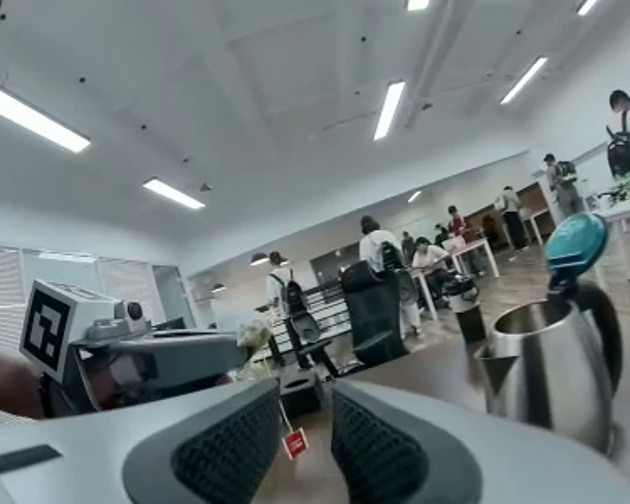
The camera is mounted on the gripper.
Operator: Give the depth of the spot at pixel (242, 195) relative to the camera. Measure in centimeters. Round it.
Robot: It's 494 cm away.
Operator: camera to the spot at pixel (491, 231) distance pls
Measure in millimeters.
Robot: 5293 mm or so.
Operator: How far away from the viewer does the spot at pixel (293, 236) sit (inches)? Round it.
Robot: The depth is 198 in.
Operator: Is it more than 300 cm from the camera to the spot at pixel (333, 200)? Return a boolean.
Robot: True
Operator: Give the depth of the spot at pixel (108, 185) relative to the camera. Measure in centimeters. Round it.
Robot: Roughly 336 cm from the viewpoint.
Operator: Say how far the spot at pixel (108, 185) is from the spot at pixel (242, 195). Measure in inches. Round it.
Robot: Close to 97 in.
